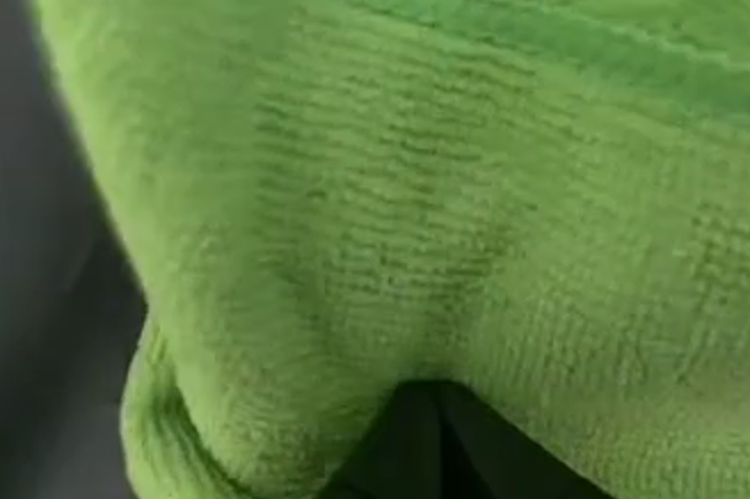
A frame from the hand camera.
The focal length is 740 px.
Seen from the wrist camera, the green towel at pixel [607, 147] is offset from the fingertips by 2 cm right.
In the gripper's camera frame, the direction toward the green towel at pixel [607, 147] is up.
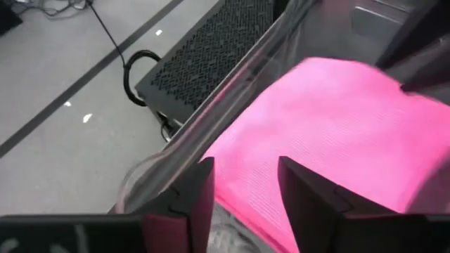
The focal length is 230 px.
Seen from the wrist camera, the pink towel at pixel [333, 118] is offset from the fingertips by 8 cm right.
